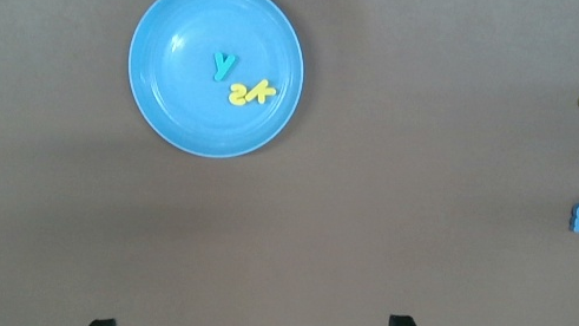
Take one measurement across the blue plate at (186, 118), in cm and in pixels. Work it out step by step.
Actual span ≈ 19.6 cm
Edge pixels: (129, 68), (303, 68)
Span in the image = 303 - 129 = 174 px
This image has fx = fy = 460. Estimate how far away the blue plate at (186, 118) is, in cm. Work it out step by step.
Depth = focal length × actual span / span in the image = 460 × 19.6 / 174 = 51.8 cm
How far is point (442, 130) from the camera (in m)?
0.54
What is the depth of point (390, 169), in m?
0.56
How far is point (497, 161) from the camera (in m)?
0.55
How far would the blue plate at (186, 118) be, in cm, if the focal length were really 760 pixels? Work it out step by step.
Depth = focal length × actual span / span in the image = 760 × 19.6 / 174 = 85.6 cm
